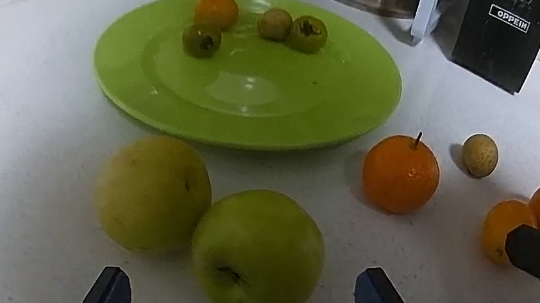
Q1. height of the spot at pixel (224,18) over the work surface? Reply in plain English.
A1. It's 1.9cm up.

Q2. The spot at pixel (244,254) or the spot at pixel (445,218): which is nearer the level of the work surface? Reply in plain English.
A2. It's the spot at pixel (445,218).

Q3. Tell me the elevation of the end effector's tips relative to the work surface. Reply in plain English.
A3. I'd estimate 3.4cm.

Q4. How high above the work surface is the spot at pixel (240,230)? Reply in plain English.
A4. Its height is 4.4cm.

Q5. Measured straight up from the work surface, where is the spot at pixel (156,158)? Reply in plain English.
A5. It's 4.6cm up.

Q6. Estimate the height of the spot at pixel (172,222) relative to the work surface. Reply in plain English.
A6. Its height is 3.3cm.

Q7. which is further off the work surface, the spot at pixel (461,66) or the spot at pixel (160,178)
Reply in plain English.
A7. It's the spot at pixel (160,178).

